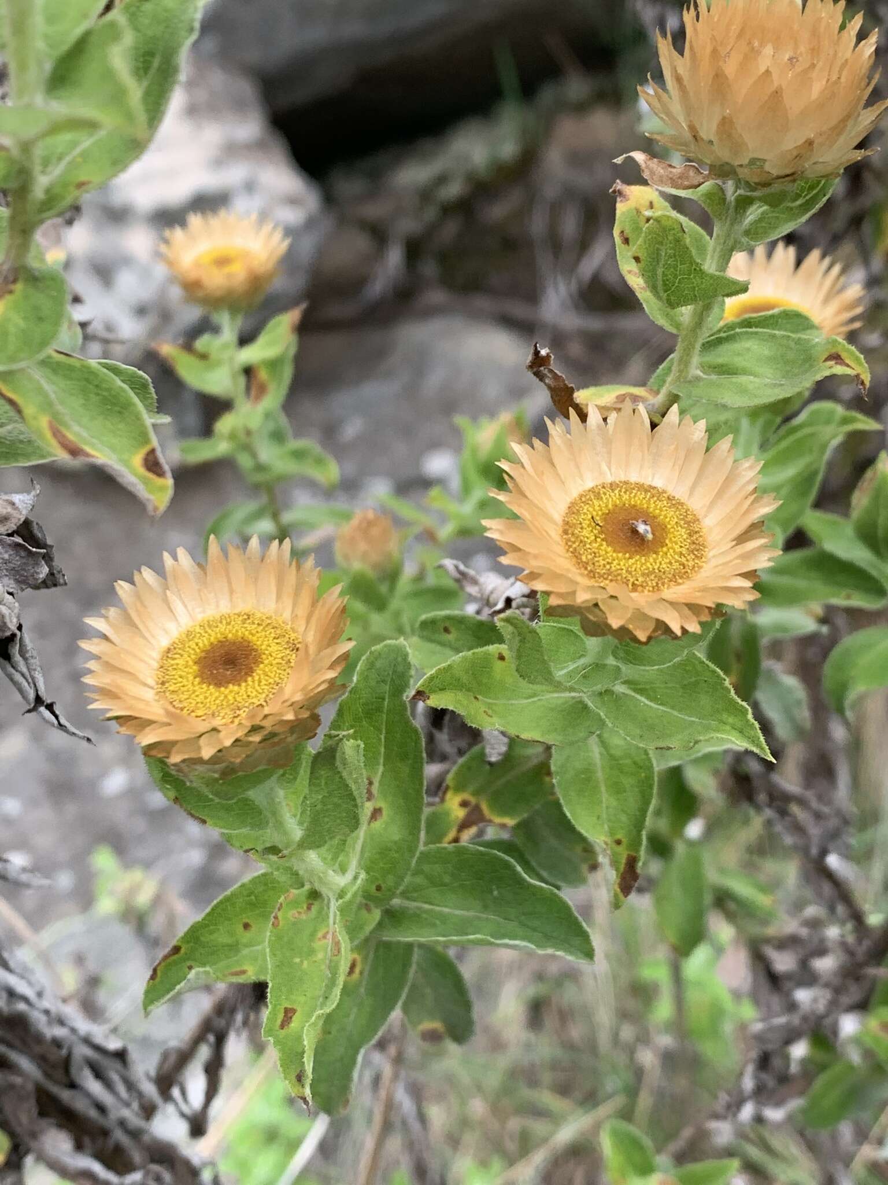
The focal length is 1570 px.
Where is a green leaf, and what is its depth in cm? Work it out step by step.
Position in the image: (386, 764)
Endpoints: (379, 646), (393, 895)
Apparent span = sqrt((393 - 379)**2 + (895 - 646)**2) = 249 px
Physical span ~ 3.6 cm
Depth = focal length * physical span / apparent span = 1570 * 3.6 / 249 = 22.7 cm
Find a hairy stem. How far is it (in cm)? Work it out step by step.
Position in the image: (705, 308)
Endpoints: (664, 412), (728, 183)
Apparent span = sqrt((728 - 664)**2 + (412 - 183)**2) = 238 px
Physical span ~ 3.2 cm
Depth = focal length * physical span / apparent span = 1570 * 3.2 / 238 = 21.1 cm
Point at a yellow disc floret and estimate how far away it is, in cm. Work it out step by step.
Position in the image: (633, 536)
Endpoints: (562, 519), (706, 554)
Apparent span = sqrt((706 - 562)**2 + (554 - 519)**2) = 148 px
Physical span ~ 2.0 cm
Depth = focal length * physical span / apparent span = 1570 * 2.0 / 148 = 21.2 cm
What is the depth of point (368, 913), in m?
0.231
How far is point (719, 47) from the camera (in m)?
0.196
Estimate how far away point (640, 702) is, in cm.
21.0
